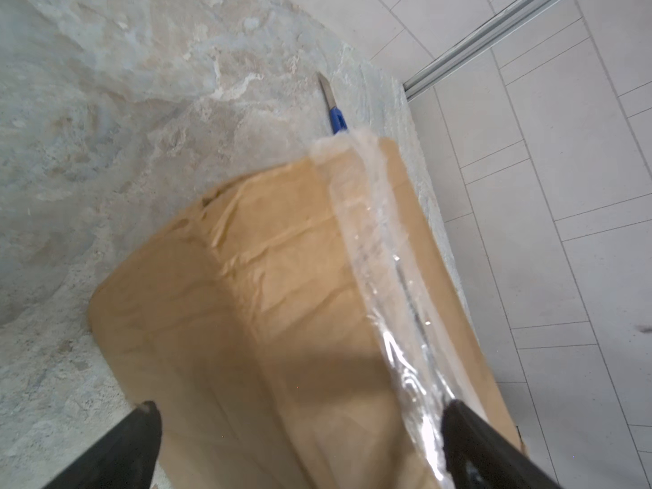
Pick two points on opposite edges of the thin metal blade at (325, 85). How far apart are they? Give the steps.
Physical size ≈ 5.2 cm
Opposite edges: (321, 73), (332, 107)
Size in the image = sqrt((332 - 321)^2 + (107 - 73)^2) = 36 px
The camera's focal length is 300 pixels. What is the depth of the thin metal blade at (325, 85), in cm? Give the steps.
Depth = focal length * physical size / size in the image = 300 * 5.2 / 36 = 43.3 cm
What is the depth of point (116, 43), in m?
0.241
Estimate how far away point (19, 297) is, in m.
0.163
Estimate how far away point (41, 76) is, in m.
0.199
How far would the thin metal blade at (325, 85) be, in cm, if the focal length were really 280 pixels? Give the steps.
Depth = focal length * physical size / size in the image = 280 * 5.2 / 36 = 40.4 cm
